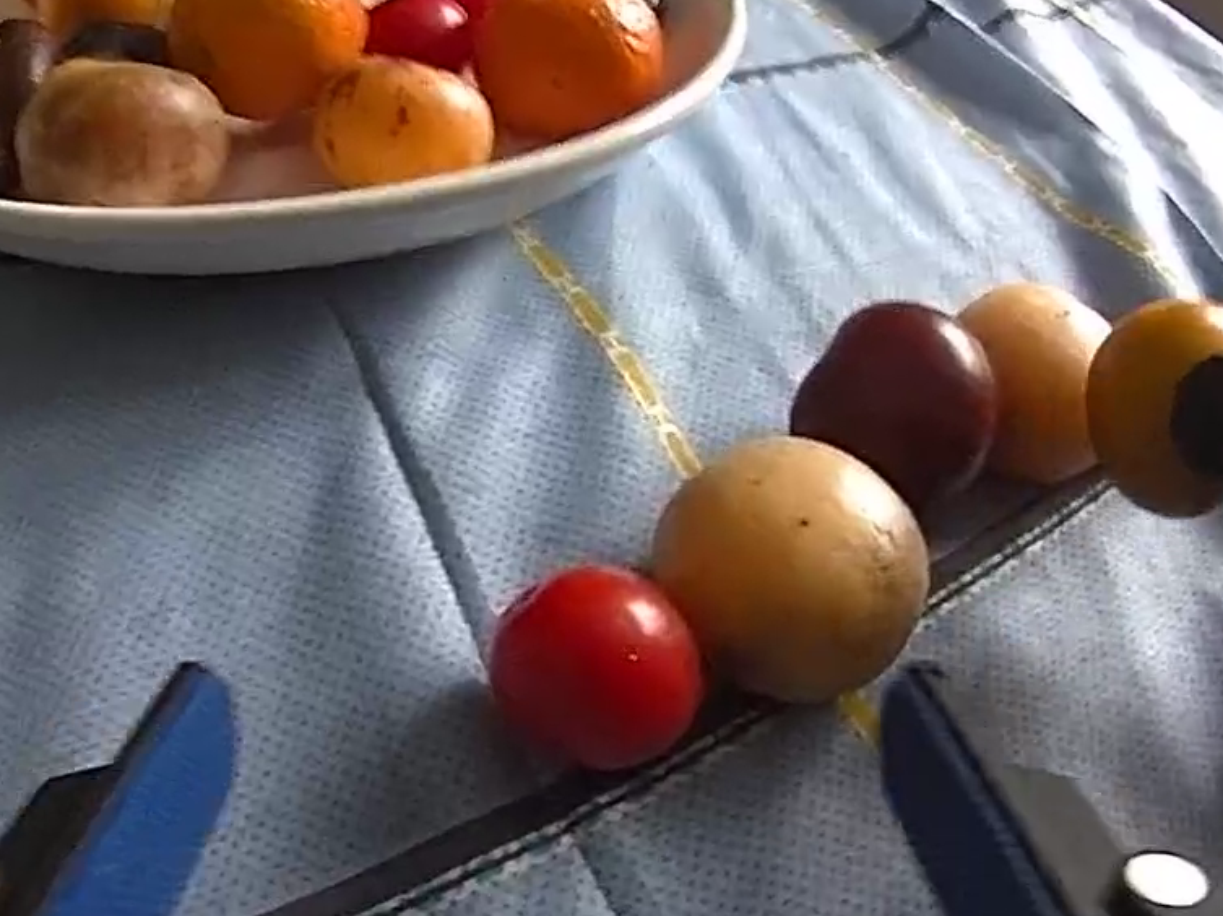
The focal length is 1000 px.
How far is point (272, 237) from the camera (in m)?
0.17
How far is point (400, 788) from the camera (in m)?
0.14
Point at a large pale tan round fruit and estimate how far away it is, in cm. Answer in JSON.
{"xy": [791, 570], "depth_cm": 14.3}
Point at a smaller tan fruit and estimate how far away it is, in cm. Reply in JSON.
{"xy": [1035, 384], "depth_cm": 18.1}
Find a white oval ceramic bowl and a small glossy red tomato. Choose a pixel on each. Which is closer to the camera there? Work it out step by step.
White oval ceramic bowl: pixel (276, 229), depth ~ 17.3 cm
Small glossy red tomato: pixel (596, 668), depth ~ 13.3 cm
Compare the depths: 13.3 < 17.3
Answer: small glossy red tomato
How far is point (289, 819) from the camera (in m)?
0.14
